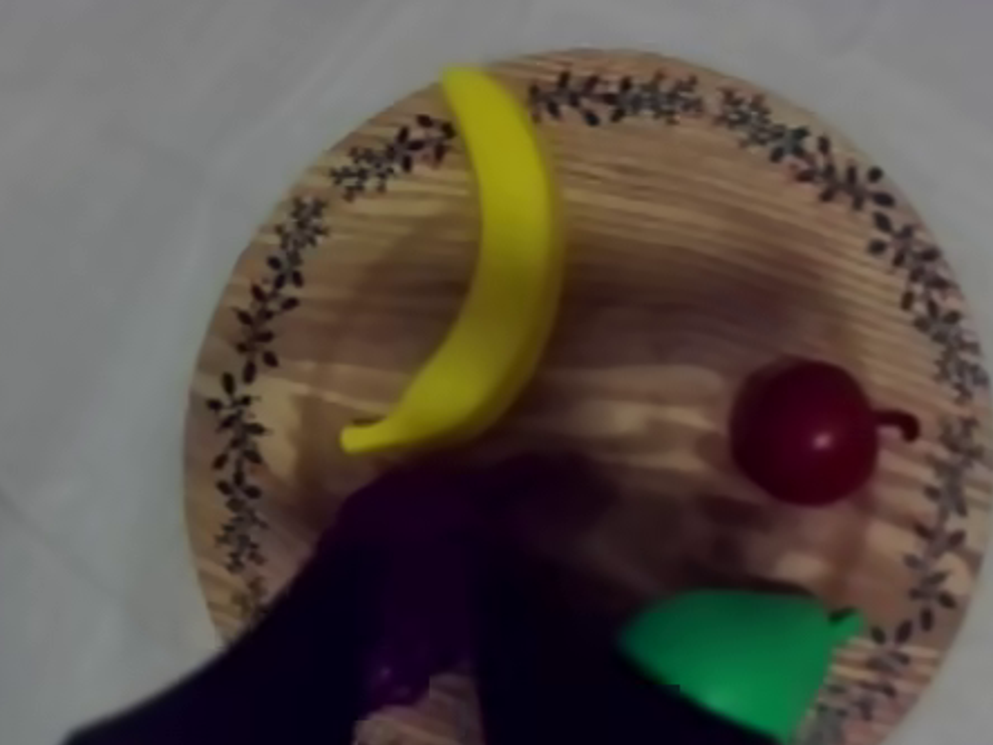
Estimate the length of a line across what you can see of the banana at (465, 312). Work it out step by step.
Physical span ≈ 12.9 cm
Edge pixels: (428, 447), (524, 105)
Apparent span = sqrt((524 - 428)^2 + (447 - 105)^2) = 355 px
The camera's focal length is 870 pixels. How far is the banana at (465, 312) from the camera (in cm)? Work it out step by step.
Distance from the camera = focal length * physical span / apparent span = 870 * 12.9 / 355 = 31.6 cm
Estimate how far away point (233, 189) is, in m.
0.36
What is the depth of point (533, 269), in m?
0.30
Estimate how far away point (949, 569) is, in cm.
27.3
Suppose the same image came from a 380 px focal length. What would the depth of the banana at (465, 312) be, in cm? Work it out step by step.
Distance from the camera = focal length * physical span / apparent span = 380 * 12.9 / 355 = 13.8 cm
